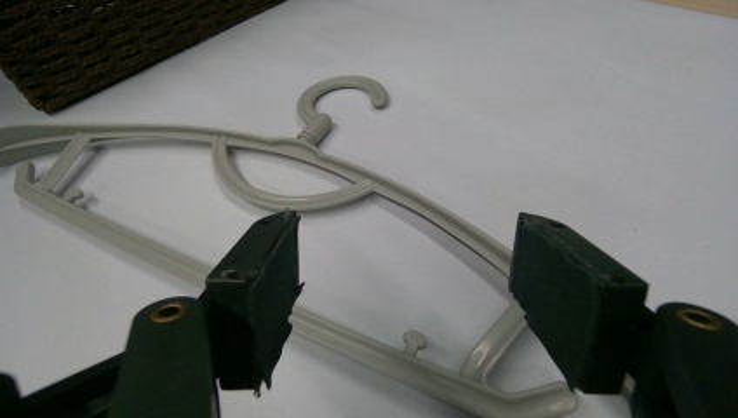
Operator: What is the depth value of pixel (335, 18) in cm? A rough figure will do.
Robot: 37
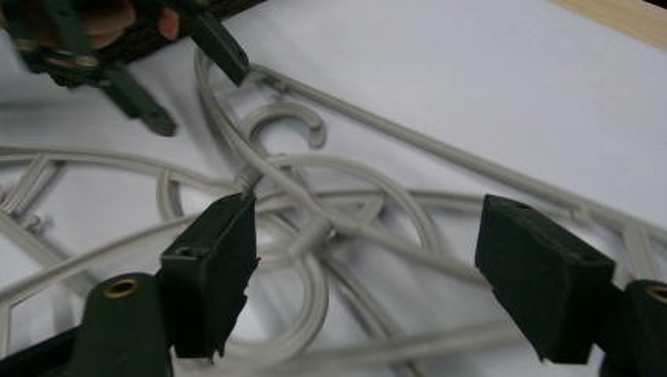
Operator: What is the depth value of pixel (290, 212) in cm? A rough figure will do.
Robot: 23
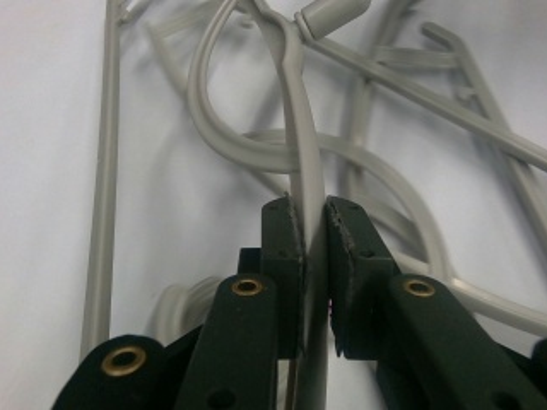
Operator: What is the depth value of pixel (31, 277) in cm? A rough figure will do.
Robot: 19
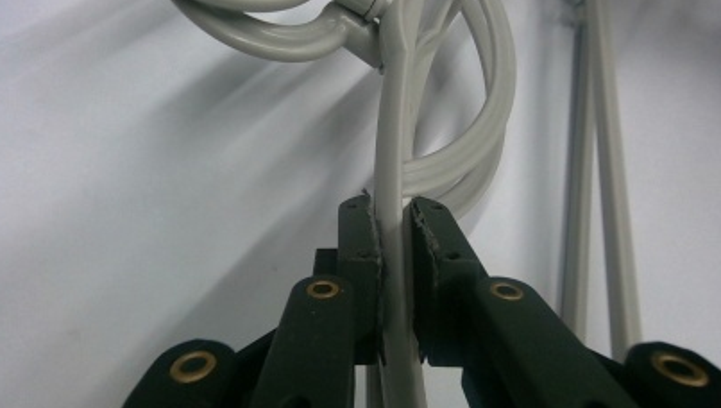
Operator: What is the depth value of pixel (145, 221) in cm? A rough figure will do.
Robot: 13
